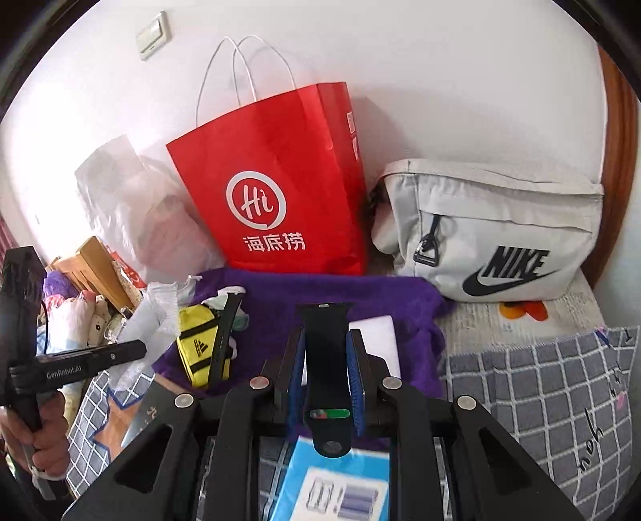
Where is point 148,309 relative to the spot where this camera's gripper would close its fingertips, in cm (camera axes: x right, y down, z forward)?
(-17.4, 0.0, 6.5)

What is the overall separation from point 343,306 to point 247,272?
0.988ft

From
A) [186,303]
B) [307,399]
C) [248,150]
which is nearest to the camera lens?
[307,399]

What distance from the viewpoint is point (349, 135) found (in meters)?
0.272

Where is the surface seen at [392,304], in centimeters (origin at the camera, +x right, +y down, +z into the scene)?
(8.4, 4.0, 30.2)

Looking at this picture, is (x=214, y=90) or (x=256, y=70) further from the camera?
(x=214, y=90)

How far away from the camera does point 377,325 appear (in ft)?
0.851

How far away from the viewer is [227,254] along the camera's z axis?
387 millimetres

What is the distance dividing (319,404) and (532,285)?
1.007 ft

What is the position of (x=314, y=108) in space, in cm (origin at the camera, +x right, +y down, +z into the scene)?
(-1.1, -16.1, 20.3)

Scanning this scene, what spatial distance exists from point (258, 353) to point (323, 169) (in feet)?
0.796

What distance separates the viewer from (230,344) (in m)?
0.306

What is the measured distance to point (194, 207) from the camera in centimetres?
43.8

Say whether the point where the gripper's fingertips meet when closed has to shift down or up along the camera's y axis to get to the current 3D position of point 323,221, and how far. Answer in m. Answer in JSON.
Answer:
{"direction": "up", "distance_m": 0.098}

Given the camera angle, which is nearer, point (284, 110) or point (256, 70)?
point (284, 110)

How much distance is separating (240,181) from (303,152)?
0.298ft

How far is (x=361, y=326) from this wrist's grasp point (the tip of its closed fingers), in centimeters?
14.4

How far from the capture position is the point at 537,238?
209 millimetres

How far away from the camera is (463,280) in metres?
0.269

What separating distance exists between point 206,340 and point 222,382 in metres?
0.058

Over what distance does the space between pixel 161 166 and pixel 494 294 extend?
2.087ft

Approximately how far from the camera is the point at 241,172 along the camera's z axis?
0.876 ft

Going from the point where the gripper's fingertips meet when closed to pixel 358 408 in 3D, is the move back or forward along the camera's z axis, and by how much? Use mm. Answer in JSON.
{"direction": "back", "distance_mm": 58}

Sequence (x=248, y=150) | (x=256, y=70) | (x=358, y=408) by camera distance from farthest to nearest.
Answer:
(x=256, y=70)
(x=248, y=150)
(x=358, y=408)

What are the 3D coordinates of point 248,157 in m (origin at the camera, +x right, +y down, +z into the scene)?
(-0.089, -0.133, 0.252)

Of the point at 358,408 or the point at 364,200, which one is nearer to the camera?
the point at 358,408

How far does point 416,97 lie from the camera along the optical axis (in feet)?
0.859
